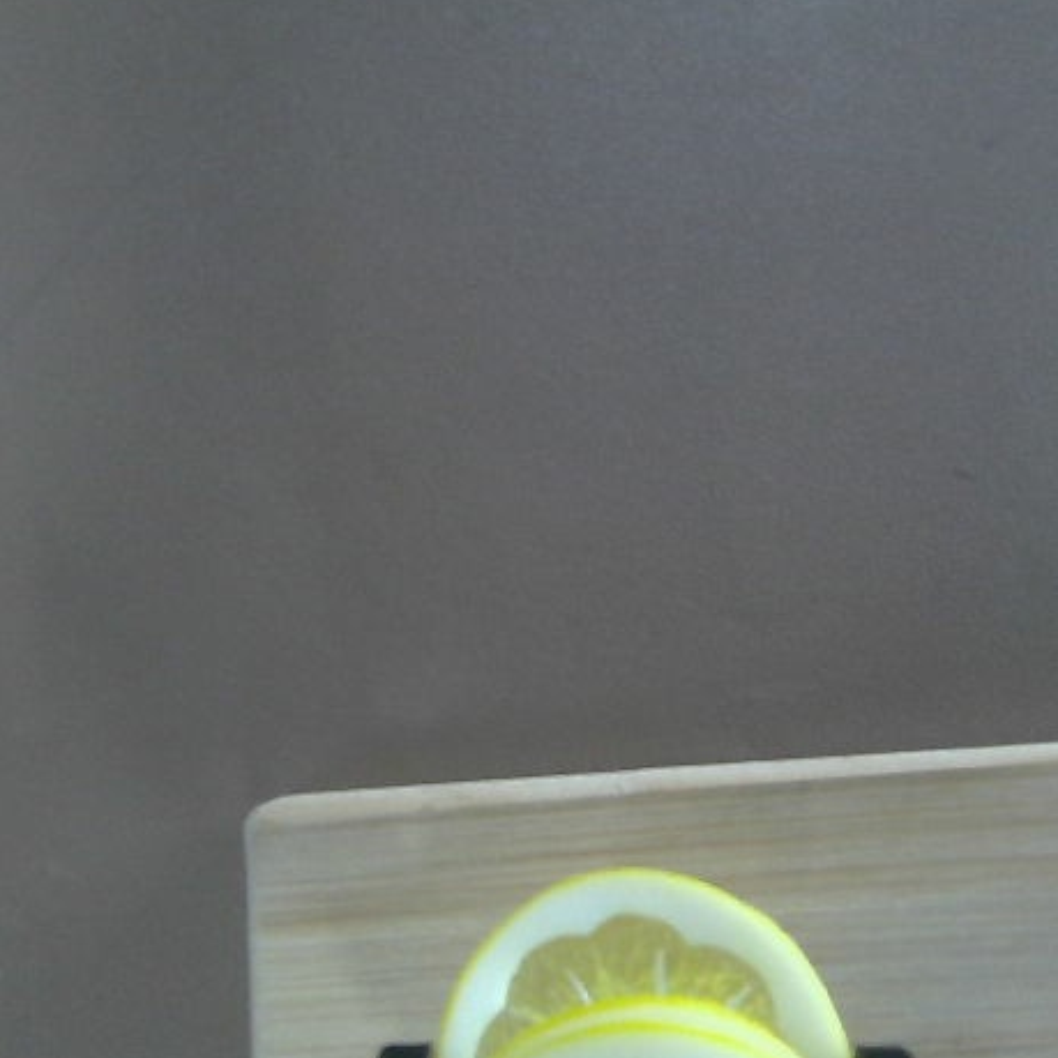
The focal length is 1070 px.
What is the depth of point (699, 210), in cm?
20.7
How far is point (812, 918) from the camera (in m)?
0.17
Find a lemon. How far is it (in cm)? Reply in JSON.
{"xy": [605, 936], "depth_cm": 14.1}
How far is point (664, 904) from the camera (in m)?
0.14
